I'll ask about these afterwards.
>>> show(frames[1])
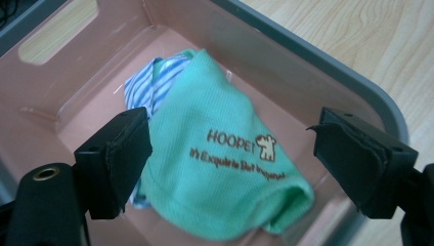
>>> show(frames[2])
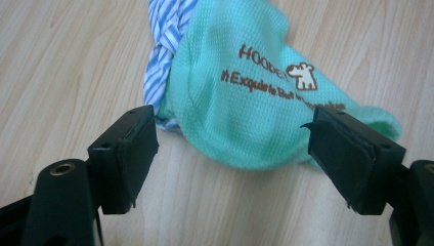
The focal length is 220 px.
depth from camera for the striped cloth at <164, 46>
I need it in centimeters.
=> 17.7
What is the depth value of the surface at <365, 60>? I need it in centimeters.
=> 16.6
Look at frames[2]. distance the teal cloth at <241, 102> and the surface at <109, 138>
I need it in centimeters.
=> 8.4
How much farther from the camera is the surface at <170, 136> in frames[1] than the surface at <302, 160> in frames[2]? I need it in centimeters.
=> 5.3
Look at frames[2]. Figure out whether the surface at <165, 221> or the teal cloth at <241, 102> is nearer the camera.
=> teal cloth at <241, 102>
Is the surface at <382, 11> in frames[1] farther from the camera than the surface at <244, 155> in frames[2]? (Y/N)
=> Y
